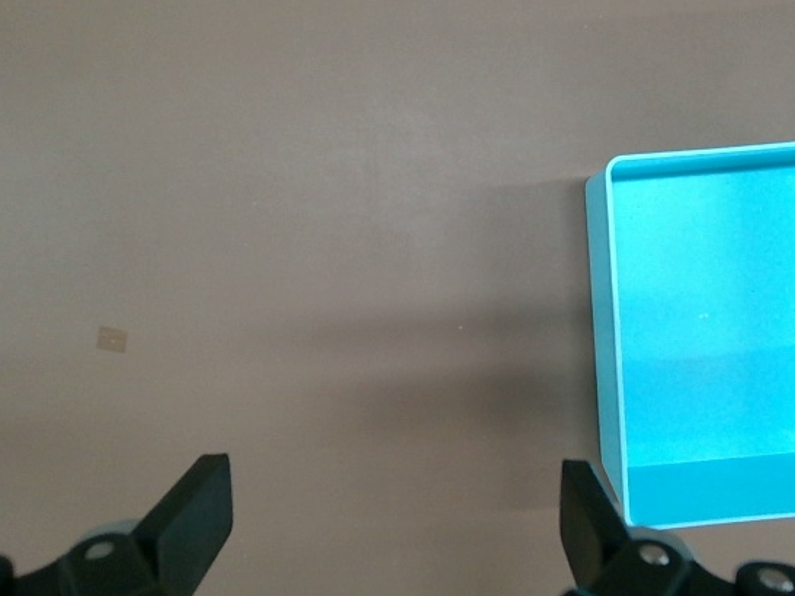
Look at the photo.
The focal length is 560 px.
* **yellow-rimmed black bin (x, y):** not found
* **bin position in the image:** (599, 339)
